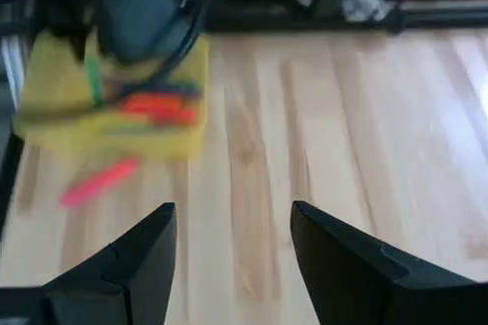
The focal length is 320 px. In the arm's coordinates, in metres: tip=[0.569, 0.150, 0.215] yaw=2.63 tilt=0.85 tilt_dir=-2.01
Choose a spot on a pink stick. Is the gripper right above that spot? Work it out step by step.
Pink stick: pixel (100, 182)
Going straight down, the gripper lands at: (240, 292)
Error right in the image ≈ -0.146 m
Error up in the image ≈ 0.111 m
Image right, in the arm's axes = (cos(yaw), sin(yaw)) = (cos(2.63), sin(2.63)) = (-0.872, 0.490)
Image up, in the arm's axes = (-sin(yaw), cos(yaw)) = (-0.490, -0.872)
Move = error right × image right + error up × image up = -0.146 × (-0.872, 0.490) + 0.111 × (-0.490, -0.872) = (0.073, -0.168) m
Target = tip + move = (0.569, 0.150) + (0.073, -0.168) = (0.642, -0.018) m
Distance to move = √(0.073² + (-0.168)²) = 0.183 m
Lined up (within 0.02 m)? 0.183 ≥ 0.02, so no
